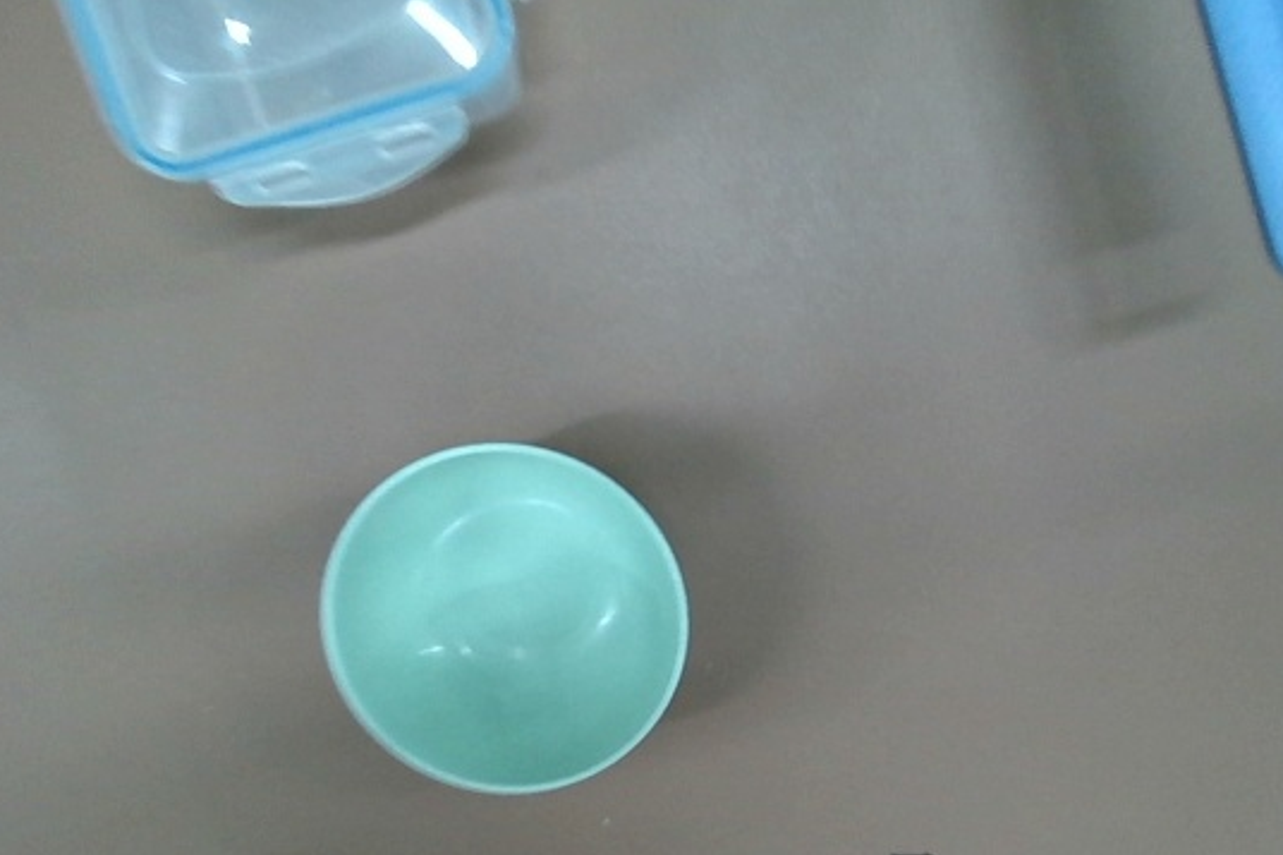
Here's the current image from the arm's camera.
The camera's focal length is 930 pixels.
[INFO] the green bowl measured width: 134 mm
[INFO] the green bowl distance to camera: 382 mm
